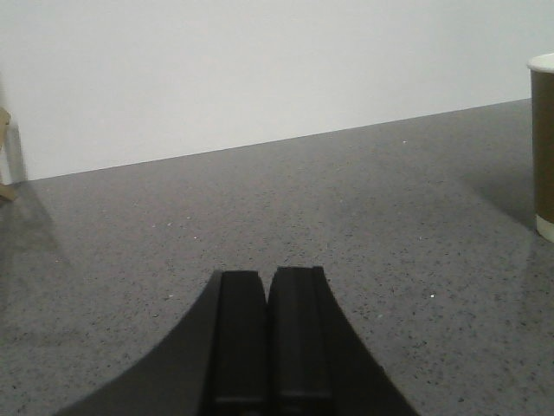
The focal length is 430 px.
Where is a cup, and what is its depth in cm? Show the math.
Pixel: (541, 65)
Edges: (540, 55), (540, 234)
Size in pixels = 234 − 55 = 179 px
Physical size ≈ 13.4 cm
Depth = focal length × physical size ÷ size in pixels = 430 × 13.4 ÷ 179 = 32.2 cm
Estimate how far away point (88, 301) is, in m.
0.34
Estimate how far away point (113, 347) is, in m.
0.28
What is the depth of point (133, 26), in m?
0.62
